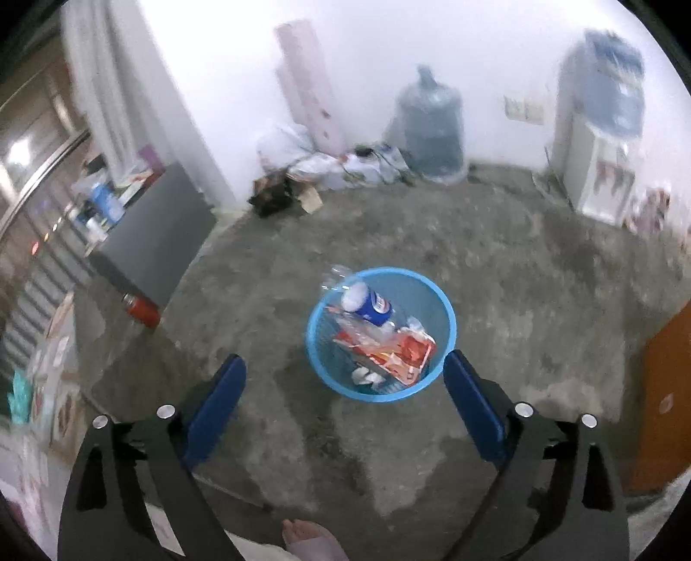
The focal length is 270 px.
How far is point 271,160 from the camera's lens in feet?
3.806

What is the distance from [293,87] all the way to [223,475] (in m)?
1.677

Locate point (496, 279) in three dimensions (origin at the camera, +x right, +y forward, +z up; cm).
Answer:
(42.7, 65.5, 1.5)

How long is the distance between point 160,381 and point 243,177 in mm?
979

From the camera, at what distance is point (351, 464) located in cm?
48.1

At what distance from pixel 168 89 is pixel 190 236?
2.327 feet

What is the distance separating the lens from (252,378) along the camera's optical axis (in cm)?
66.8

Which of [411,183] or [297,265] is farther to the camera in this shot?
[411,183]

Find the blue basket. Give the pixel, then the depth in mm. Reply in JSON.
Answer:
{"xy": [449, 327], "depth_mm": 394}

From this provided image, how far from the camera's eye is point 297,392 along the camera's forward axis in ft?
2.019

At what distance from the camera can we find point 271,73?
1052 millimetres

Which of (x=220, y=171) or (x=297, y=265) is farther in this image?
(x=220, y=171)

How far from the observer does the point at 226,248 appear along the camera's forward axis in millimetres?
1074

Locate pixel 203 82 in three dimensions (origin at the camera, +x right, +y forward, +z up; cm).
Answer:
(-60.8, 78.5, 88.4)

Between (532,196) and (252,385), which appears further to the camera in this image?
(532,196)

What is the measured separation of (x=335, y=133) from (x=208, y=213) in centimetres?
73.8

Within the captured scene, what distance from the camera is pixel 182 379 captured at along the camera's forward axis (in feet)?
2.361

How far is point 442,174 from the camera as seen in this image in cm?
97.0

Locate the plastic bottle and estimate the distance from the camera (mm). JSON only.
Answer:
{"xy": [372, 303], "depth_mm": 473}
